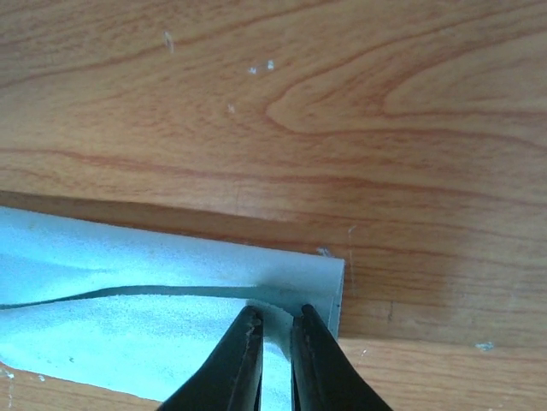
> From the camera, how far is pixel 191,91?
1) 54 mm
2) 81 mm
2
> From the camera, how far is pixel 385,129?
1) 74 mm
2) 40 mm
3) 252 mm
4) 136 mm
1
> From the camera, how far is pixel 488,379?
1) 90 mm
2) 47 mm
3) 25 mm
1
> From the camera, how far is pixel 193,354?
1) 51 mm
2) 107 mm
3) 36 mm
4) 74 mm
2
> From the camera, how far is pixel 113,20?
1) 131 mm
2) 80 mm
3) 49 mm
2
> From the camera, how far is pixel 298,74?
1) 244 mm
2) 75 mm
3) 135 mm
2
